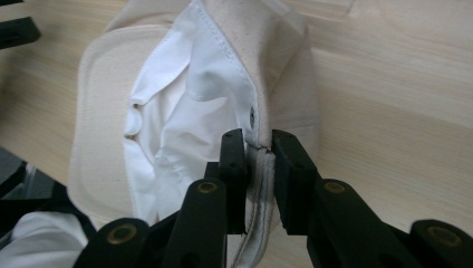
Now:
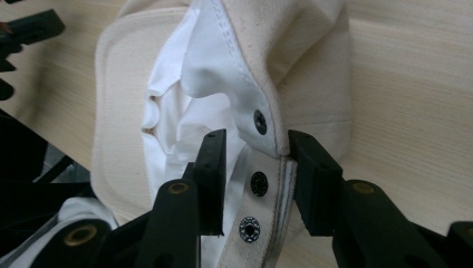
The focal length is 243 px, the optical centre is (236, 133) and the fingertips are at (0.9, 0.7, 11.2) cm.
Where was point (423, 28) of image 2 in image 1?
[359, 57]
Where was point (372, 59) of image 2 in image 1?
[323, 79]
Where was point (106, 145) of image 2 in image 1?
[85, 155]
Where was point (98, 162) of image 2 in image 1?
[76, 171]
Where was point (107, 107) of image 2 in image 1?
[88, 118]
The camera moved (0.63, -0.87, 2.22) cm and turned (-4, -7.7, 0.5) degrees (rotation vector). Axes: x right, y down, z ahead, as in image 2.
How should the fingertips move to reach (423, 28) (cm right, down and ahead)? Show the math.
In image 1: (359, 57)
Lens distortion: small
Without the rotation = (359, 57) rotated by (4, 7.7, -0.5) degrees = (407, 29)
Shift in x = 407 − 423 = -16 px
Pixels from centre = 407 − 236 = 171 px
Depth = (focal length × move right − pixels from centre × move ahead) / shift = (243 × 0.63 − 171 × 2.22) / (-16) = (153.09 − 379.62) / (-16) = -226.53 / (-16) = 14.2 cm
Right of the camera ≈ 11.1 cm
Down from the camera ≈ -6.2 cm
From the fingertips = (right, down, depth) − fingertips = (11.1, -6.2, 14.2) − (0.9, 0.7, 11.2) = (10.2, -6.9, 3.0) cm
Between the fingers? no
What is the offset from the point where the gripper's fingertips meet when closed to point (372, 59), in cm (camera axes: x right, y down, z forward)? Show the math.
In image 1: (323, 79)
Lens distortion: small
Without the rotation = (323, 79) rotated by (4, 7.7, -0.5) degrees = (363, 56)
Shift in x = 363 − 372 = -9 px, too small to triangulate
Depth ≈ 15.0 cm
Right of the camera = (x − centre x) × depth / focal length = (372 − 236) × 15.0 / 243 = 8.4 cm
Down from the camera = (y − centre y) × depth / focal length = (59 − 133) × 15.0 / 243 = -4.6 cm
From the fingertips = (right, down, depth) − fingertips = (8.4, -4.6, 15.0) − (0.9, 0.7, 11.2) = (7.5, -5.3, 3.8) cm
Between the fingers? no
